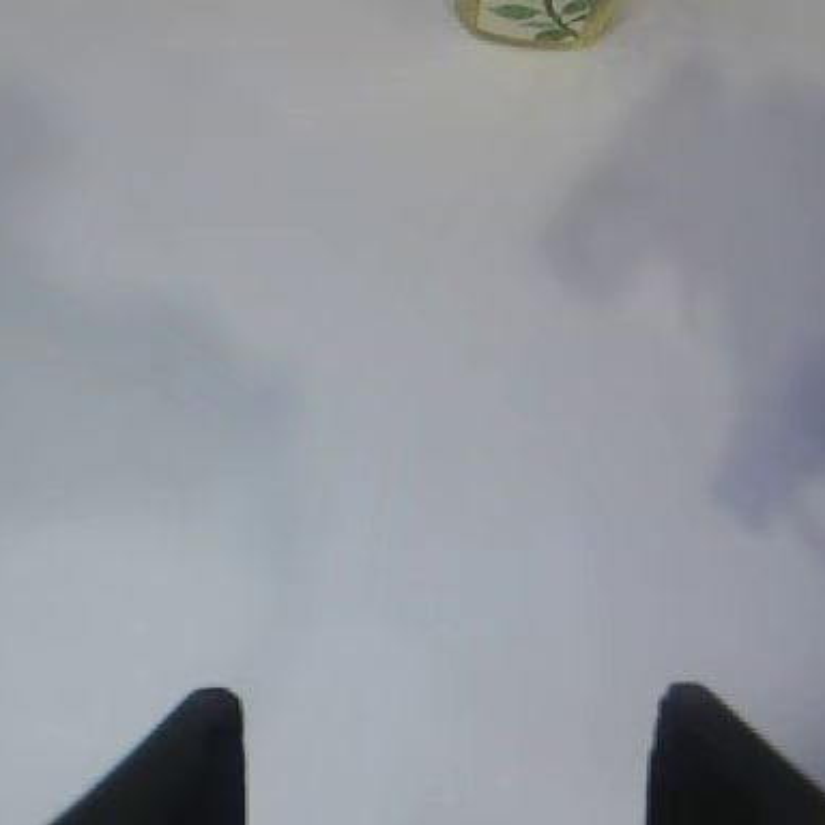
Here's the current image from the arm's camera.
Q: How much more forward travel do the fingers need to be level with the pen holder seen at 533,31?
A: About 12.4 inches
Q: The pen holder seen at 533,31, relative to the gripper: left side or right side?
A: Right
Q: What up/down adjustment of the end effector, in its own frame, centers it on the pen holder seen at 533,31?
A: 3.4 inches up
